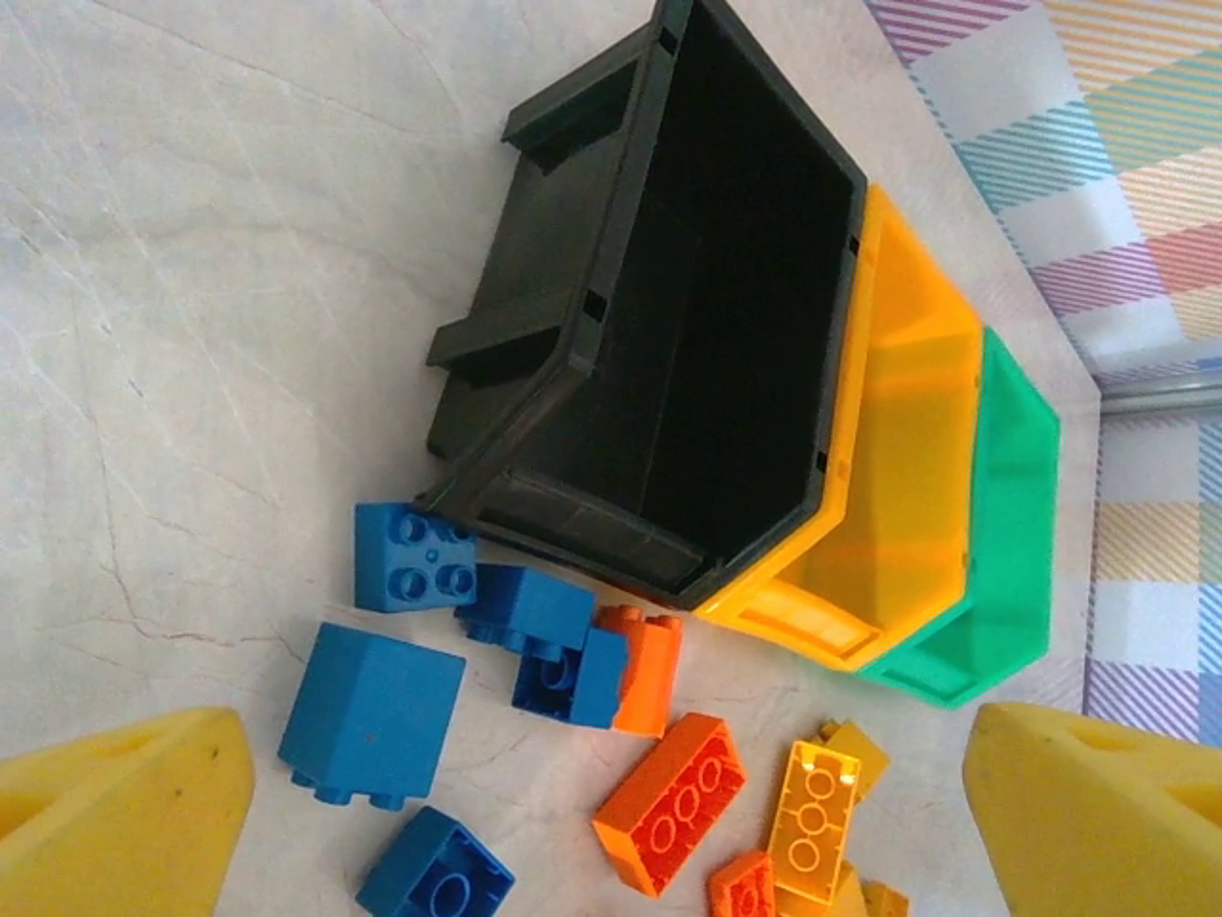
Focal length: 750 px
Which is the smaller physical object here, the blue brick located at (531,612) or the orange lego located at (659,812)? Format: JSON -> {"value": "blue brick"}
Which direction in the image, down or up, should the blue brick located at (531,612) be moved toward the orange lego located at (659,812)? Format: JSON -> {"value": "down"}
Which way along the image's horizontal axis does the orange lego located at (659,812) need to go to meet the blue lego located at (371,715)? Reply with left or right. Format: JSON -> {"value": "left"}
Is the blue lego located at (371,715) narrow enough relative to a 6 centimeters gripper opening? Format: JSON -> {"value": true}
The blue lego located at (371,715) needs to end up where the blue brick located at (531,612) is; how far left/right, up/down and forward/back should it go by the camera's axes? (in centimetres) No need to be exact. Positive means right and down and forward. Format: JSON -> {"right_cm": 4, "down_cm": -2, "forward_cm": 4}
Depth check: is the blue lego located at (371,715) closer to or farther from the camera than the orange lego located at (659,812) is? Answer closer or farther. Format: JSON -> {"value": "closer"}
